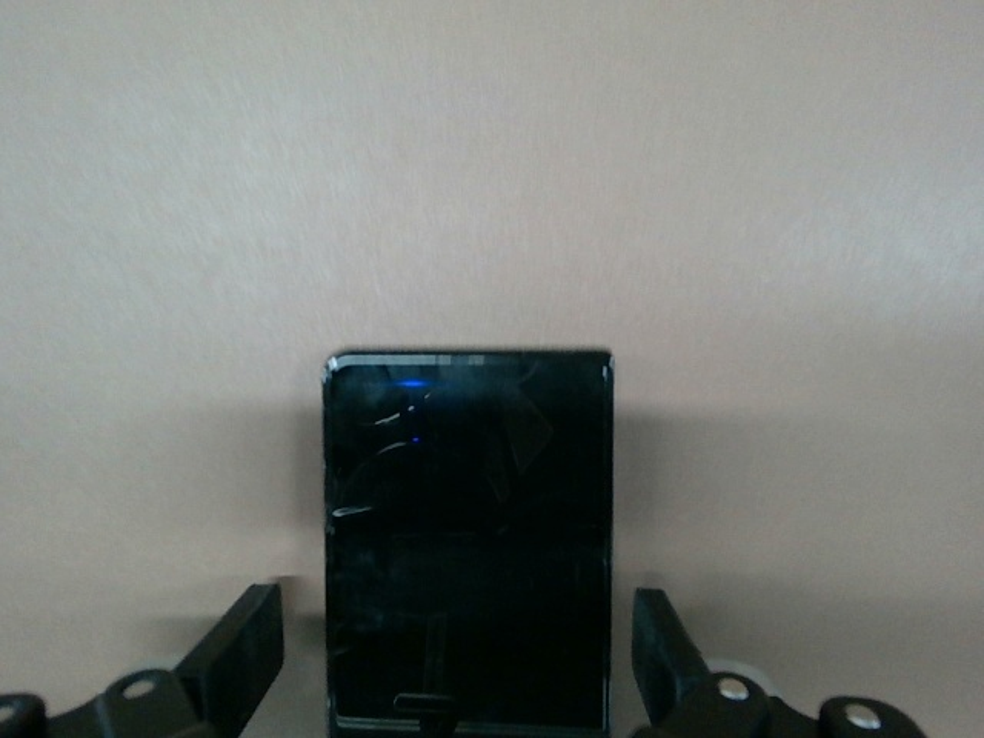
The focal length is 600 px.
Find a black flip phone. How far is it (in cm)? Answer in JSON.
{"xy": [469, 457], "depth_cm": 14.0}
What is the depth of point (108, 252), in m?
0.140
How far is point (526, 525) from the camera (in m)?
0.141
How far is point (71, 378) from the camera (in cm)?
14.1
